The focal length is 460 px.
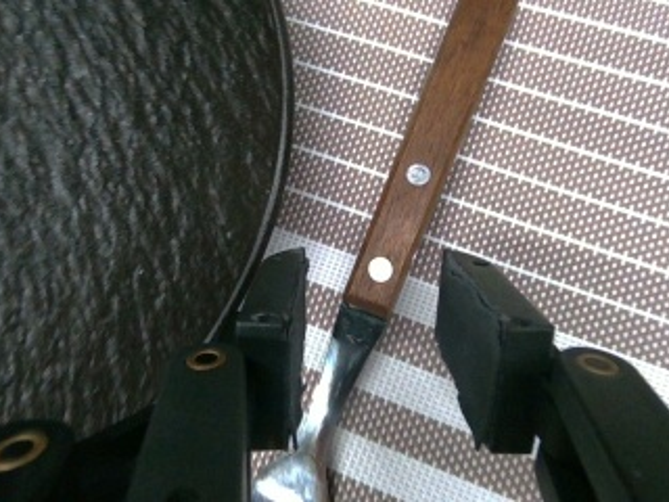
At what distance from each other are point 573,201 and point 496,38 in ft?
0.163

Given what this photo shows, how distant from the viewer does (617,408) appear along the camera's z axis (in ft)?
0.189

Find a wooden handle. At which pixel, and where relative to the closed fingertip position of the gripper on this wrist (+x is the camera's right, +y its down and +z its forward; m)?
(419, 166), offset (0.015, -0.029, 0.008)

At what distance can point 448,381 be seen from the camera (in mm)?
124

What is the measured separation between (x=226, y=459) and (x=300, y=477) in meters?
0.079

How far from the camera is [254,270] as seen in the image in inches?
4.20

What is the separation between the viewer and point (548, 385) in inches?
2.74

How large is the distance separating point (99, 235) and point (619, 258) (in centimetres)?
14.4

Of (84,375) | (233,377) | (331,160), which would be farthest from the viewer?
(331,160)

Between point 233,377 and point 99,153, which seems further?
point 99,153

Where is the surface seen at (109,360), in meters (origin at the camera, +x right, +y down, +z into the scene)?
(-0.057, 0.028, 0.115)

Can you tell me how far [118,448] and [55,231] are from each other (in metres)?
0.091

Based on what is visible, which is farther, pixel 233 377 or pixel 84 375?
pixel 84 375

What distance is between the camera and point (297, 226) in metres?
0.134

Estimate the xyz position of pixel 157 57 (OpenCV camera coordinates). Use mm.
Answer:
(-51, -56, 131)

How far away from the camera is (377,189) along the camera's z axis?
133 mm

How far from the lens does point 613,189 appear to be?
127 millimetres

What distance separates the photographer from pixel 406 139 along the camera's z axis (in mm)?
123
